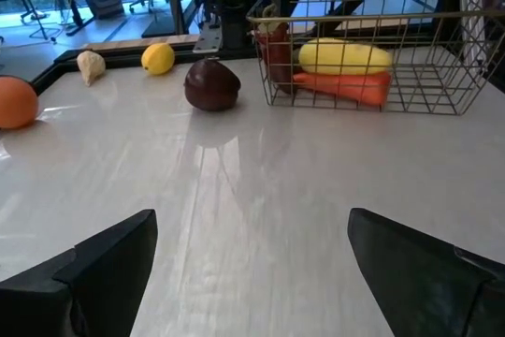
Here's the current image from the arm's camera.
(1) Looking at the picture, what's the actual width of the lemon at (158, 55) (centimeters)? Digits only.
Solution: 5.7
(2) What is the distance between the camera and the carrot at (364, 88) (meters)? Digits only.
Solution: 0.382
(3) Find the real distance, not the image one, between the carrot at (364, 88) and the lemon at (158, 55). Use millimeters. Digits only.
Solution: 339
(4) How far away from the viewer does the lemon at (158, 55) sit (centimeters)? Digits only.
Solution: 52.5
